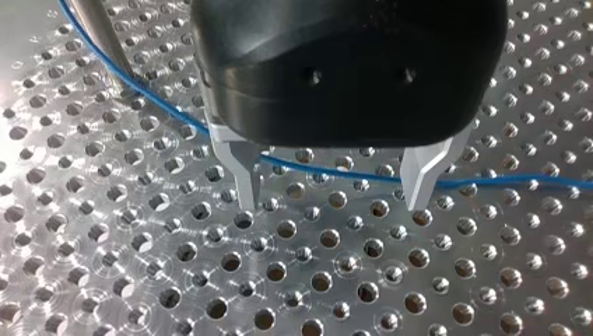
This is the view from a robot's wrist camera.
Relative to the camera, the spot at pixel (529,294) sits at a depth of 18.3 cm.
From the look of it, the spot at pixel (136,266) is 18.3 cm from the camera.
As the crow flies, the spot at pixel (112,86) to the spot at pixel (441,286) is 18.9 cm.
Relative to the camera, the spot at pixel (4,156) sits at a depth of 20.5 cm.
The camera sees the spot at pixel (441,286) at a depth of 18.6 cm.
